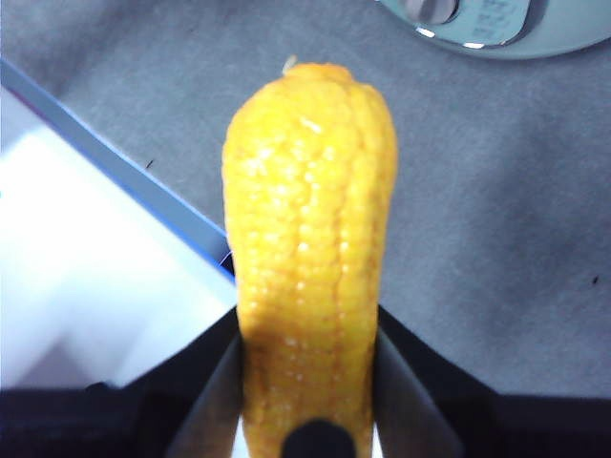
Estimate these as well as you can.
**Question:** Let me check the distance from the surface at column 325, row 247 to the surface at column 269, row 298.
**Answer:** 0.7 in

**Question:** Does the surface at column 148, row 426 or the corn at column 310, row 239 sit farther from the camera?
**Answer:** the corn at column 310, row 239

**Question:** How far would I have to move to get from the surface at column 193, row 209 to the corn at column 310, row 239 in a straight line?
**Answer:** 11.2 in

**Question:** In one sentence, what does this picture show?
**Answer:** It shows a yellow ear of corn held up close to the camera at a dark gripper, with a grey surface behind it.

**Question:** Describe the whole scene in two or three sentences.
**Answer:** A shiny yellow ear of corn, which looks like a toy, is close to the camera above dark gripper fingers at the bottom edge. Behind it is a grey, speckled surface, with a pale panel on the left. Part of a grey-green object with a round knob shows at the top.

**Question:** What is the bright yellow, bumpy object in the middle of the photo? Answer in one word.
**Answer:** Corn

